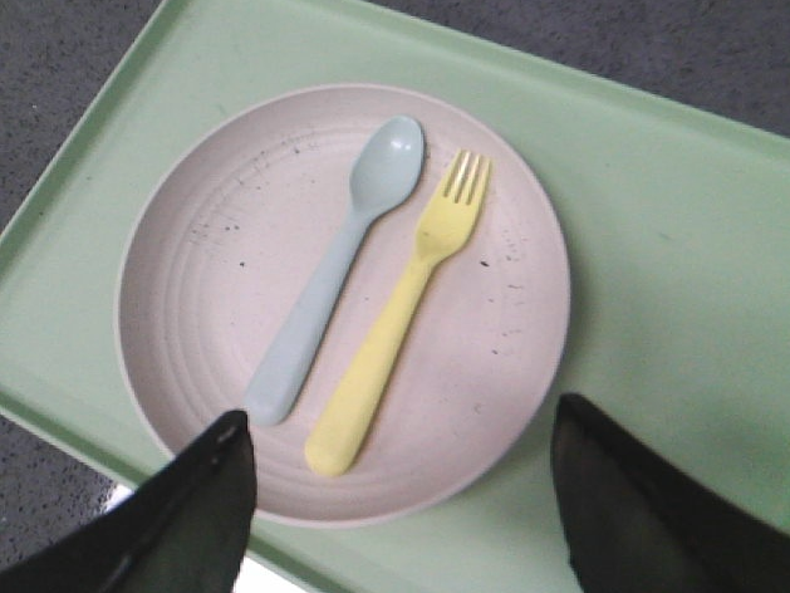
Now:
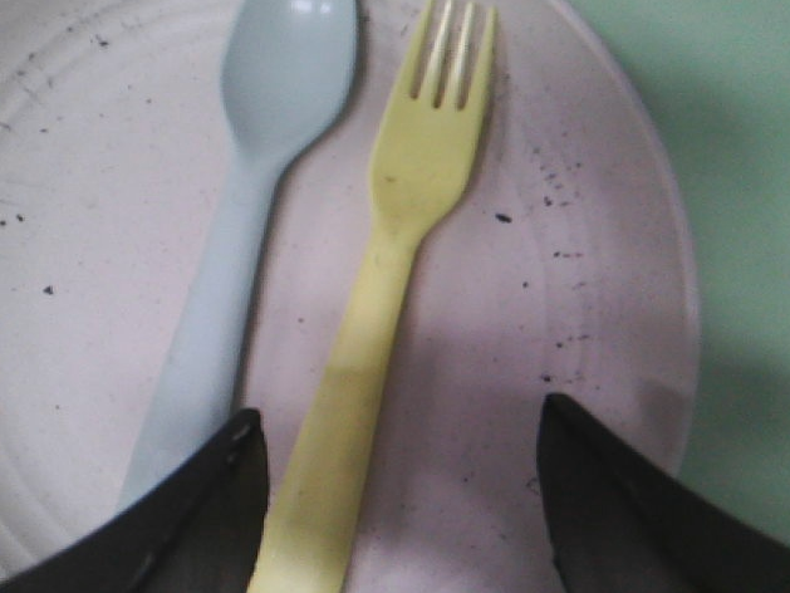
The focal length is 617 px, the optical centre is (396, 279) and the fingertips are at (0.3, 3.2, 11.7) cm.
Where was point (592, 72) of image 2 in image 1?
[533, 194]
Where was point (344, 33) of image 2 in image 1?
[415, 159]
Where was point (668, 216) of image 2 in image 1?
[560, 265]
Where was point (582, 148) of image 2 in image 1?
[527, 231]
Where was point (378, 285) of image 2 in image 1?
[409, 283]
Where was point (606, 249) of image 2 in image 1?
[534, 285]
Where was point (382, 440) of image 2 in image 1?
[398, 370]
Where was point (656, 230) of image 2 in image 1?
[557, 273]
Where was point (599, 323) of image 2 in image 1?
[526, 325]
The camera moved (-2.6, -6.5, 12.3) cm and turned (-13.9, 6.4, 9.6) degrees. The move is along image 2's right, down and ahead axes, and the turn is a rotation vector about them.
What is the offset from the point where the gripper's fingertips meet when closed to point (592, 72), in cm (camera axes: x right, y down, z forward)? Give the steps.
In image 1: (533, 194)
Lens distortion: small
Without the rotation = (533, 194) rotated by (13.9, -6.4, -9.6) degrees = (439, 19)
Shift in x = 439 - 592 = -153 px
Pixels from centre = 439 - 396 = 43 px
Depth = (focal length * move right - pixels from centre * move ahead) / shift = (617 * (-2.6) - 43 * 12.3) / (-153) = (-1604.2 - 528.9) / (-153) = -2133.1 / (-153) = 13.9 cm
Right of the camera = (x - centre x) * depth / focal length = (592 - 396) * 13.9 / 617 = 4.4 cm
Down from the camera = (y - centre y) * depth / focal length = (72 - 279) * 13.9 / 617 = -4.7 cm
From the fingertips = (right, down, depth) - fingertips = (4.4, -4.7, 13.9) - (0.3, 3.2, 11.7) = (4.1, -7.9, 2.2) cm
Is that point where the fingertips would close? no
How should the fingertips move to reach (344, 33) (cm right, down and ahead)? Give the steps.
In image 1: (415, 159)
Lens distortion: small
Without the rotation = (415, 159) rotated by (13.9, -6.4, -9.6) degrees = (309, -4)
Shift in y = -4 - 33 = -37 px
Pixels from centre = -4 - 279 = -283 px
Depth = (focal length * move down - pixels from centre * move ahead) / shift = (617 * (-6.5) - (-283) * 12.3) / (-37) = (-4010.5 - (-3480.9)) / (-37) = -529.6 / (-37) = 14.3 cm
Right of the camera = (x - centre x) * depth / focal length = (344 - 396) * 14.3 / 617 = -1.2 cm
Down from the camera = (y - centre y) * depth / focal length = (33 - 279) * 14.3 / 617 = -5.7 cm
From the fingertips = (right, down, depth) - fingertips = (-1.2, -5.7, 14.3) - (0.3, 3.2, 11.7) = (-1.5, -8.9, 2.6) cm
Is that point where the fingertips would close? no
